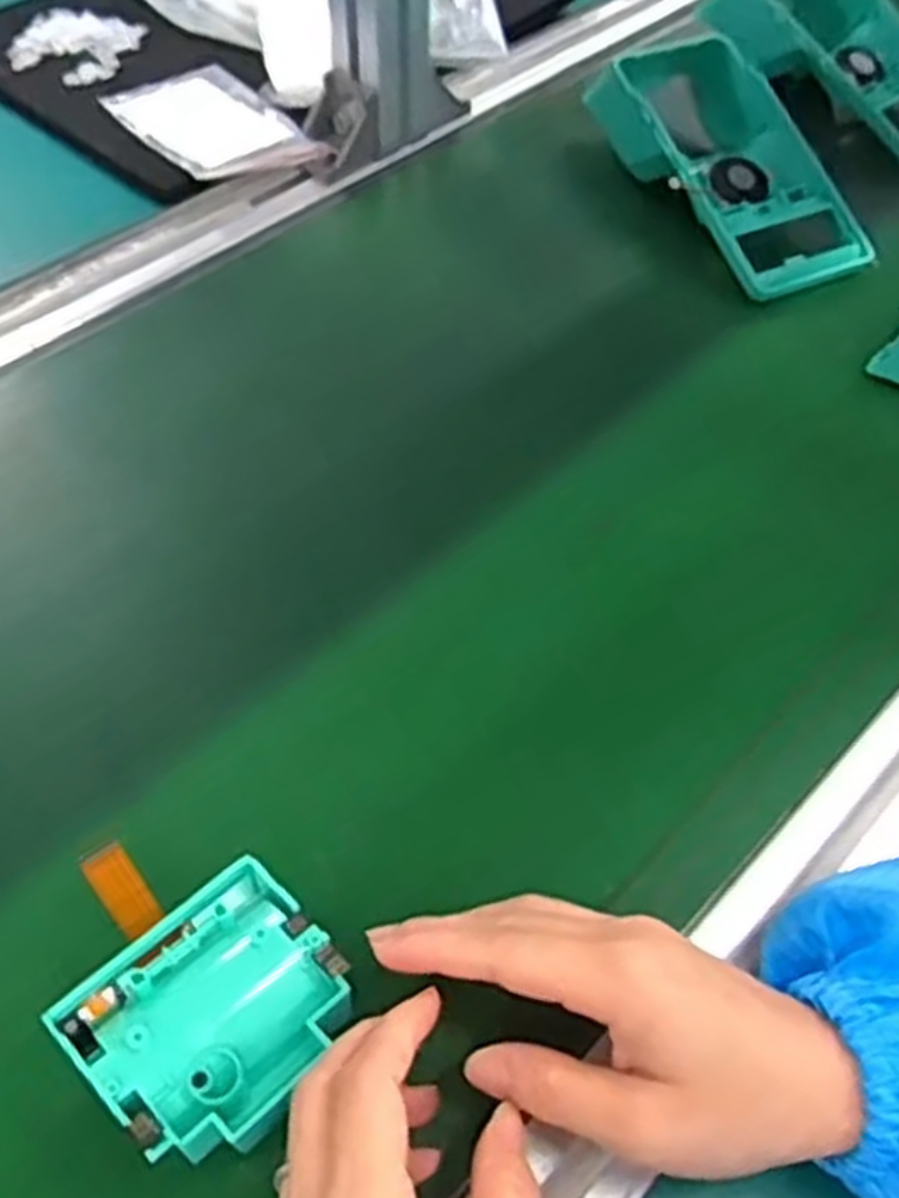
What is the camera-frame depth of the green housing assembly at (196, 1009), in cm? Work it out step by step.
Edges: (108, 1111), (330, 934)
Physical span parallel to the image plane ≈ 8.2 cm
Span in pixels = √((330 - 108)² + (1111 - 934)²) = 284 px
Focal length ≈ 1100 px
Distance from the camera = focal length × physical span / span in pixels = 1100 × 8.2 / 284 = 31.8 cm
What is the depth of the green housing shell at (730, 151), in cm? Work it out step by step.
Edges: (646, 49), (804, 290)
Physical span parallel to the image plane ≈ 16.1 cm
Span in pixels = √((804 - 646)² + (290 - 49)²) = 288 px
Distance from the camera = focal length × physical span / span in pixels = 1100 × 16.1 / 288 = 61.5 cm
